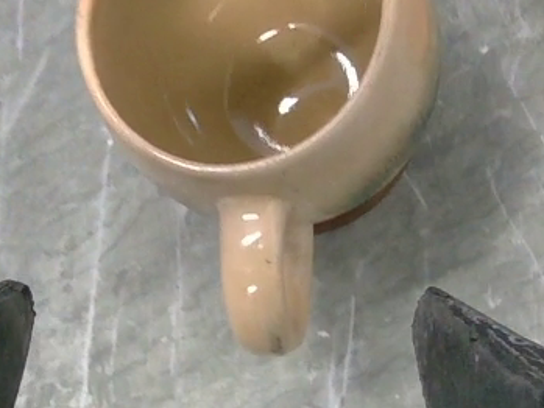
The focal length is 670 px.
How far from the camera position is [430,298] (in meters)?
0.139

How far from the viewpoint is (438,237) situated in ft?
0.800

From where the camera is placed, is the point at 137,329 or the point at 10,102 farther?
the point at 10,102

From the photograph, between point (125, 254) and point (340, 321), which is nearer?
point (340, 321)

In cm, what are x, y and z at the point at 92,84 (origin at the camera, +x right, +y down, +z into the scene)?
(-4.7, -3.1, 17.5)

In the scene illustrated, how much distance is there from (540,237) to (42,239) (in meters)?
0.196

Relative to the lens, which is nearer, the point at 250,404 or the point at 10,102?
the point at 250,404

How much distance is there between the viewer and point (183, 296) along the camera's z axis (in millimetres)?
265

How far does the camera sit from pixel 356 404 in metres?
0.244

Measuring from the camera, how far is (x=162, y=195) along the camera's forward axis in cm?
27.2

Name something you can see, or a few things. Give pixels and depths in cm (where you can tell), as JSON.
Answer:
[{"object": "dark coaster", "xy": [359, 212]}, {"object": "tan cup", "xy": [257, 25], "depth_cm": 25.1}]

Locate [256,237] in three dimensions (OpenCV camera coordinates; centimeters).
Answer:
(-0.4, 0.9, 17.5)

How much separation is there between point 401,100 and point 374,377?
114 millimetres

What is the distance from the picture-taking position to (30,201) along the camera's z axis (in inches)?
11.30

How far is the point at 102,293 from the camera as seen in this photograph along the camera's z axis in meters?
0.274

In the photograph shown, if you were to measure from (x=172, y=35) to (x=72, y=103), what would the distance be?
0.306ft

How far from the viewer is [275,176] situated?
0.546 feet
